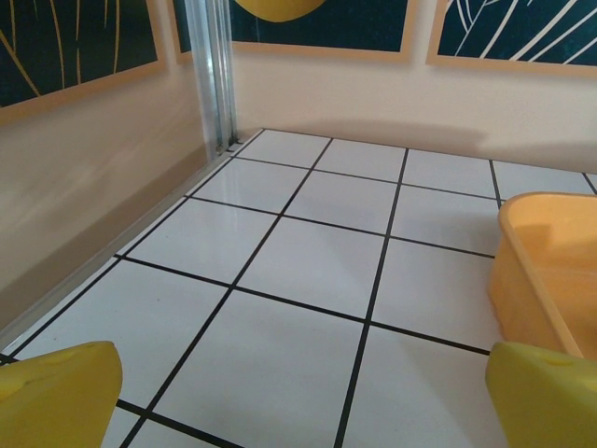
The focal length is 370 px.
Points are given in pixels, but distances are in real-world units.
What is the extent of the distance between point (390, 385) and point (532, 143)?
37.1 cm

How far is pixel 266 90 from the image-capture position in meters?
0.504

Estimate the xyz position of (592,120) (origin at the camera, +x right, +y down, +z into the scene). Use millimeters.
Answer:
(325, -116, 402)

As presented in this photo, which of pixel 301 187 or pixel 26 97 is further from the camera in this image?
pixel 301 187

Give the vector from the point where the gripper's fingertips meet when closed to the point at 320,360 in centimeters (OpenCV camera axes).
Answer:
(1.3, 4.6, 12.6)

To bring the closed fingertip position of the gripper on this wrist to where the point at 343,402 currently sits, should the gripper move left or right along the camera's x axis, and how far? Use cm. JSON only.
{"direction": "right", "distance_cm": 2.4}

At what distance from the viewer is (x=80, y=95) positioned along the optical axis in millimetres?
322

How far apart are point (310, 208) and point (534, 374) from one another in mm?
287

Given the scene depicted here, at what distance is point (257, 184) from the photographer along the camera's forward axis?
396 millimetres

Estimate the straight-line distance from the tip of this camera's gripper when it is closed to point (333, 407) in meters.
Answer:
0.122

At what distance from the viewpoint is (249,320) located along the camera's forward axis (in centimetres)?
24.4

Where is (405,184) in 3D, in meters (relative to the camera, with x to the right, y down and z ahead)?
(0.117, -0.045, 0.398)

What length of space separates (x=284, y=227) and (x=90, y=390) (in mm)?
254

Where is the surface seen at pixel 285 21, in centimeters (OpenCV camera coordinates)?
(-1.3, -25.0, 44.9)

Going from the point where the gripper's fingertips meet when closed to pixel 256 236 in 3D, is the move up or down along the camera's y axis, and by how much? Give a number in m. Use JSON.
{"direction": "up", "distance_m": 0.025}

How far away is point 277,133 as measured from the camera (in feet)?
1.688

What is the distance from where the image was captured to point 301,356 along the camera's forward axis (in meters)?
0.222

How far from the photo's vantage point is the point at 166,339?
0.232 m

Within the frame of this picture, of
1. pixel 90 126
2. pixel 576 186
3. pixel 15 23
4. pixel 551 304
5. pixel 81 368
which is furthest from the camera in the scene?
pixel 576 186

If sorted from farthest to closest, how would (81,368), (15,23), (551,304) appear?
(15,23) → (551,304) → (81,368)

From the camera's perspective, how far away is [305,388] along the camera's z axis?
0.205m

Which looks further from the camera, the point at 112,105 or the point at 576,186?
the point at 576,186

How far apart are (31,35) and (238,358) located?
0.928 ft

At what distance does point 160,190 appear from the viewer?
0.447 meters

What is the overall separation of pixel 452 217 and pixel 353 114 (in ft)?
0.680

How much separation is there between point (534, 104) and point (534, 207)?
0.744 feet

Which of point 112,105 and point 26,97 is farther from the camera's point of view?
point 112,105
